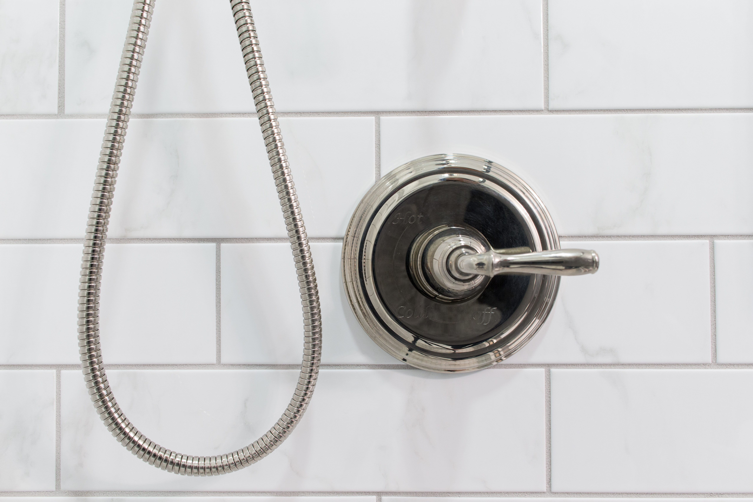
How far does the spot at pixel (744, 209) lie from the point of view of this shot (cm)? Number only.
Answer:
47.0
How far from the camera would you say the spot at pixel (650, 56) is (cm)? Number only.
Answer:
46.8
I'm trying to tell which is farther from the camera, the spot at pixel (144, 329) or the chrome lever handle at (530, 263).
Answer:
spot at pixel (144, 329)
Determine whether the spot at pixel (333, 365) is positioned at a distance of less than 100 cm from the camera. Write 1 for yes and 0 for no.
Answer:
1
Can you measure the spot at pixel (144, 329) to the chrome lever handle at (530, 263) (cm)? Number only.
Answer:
33.9
